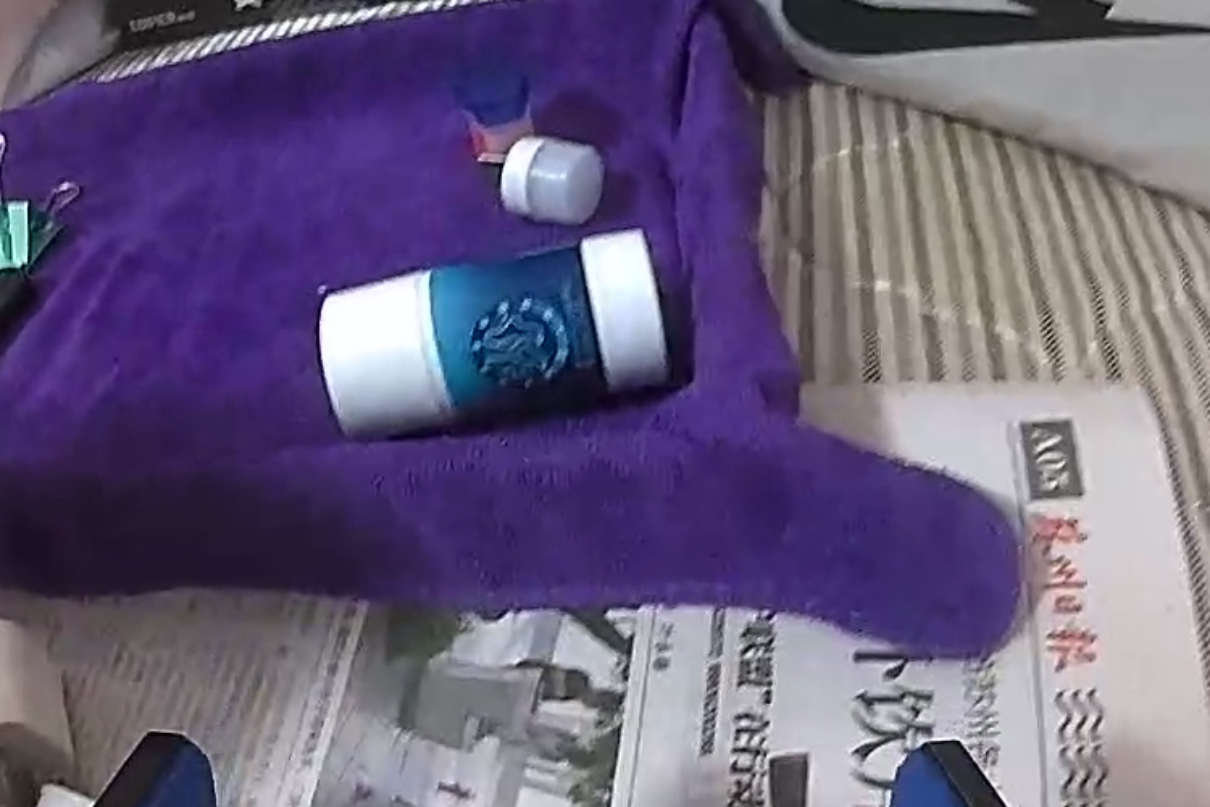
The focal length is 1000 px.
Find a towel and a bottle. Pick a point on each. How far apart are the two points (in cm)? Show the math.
Towel: pixel (252, 212), depth: about 31.7 cm
Bottle: pixel (565, 328), depth: about 20.9 cm
Difference in the image plane: about 12.0 cm
Depth difference = 31.7 - 20.9 = 10.8 cm
Total distance = sqrt(difference in the image plane^2 + depth difference^2) = sqrt(12.0^2 + 10.8^2) = 16.1 cm
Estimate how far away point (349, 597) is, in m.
0.22
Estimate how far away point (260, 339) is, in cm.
27.3
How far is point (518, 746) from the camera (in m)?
0.19
